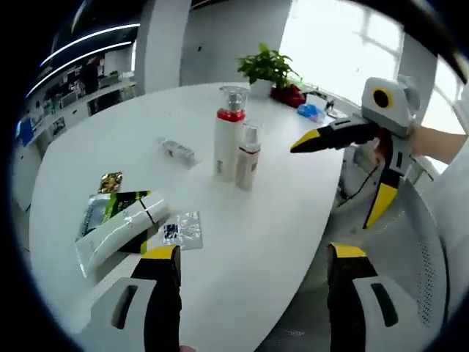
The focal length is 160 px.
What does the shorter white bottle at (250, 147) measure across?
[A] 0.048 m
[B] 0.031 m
B
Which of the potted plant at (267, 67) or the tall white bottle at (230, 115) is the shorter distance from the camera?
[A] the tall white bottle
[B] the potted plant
A
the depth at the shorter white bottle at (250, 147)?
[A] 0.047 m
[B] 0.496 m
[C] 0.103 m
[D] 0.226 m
D
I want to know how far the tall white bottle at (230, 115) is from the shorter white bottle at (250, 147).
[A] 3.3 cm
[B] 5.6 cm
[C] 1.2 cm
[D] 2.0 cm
B
